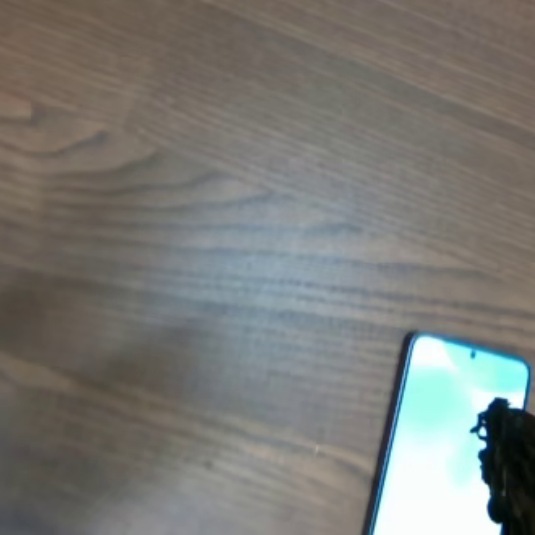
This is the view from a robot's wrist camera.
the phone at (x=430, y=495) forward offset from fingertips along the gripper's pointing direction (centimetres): 12.2
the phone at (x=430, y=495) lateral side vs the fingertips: right
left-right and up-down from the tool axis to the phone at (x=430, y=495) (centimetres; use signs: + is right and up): [10.3, -17.2]
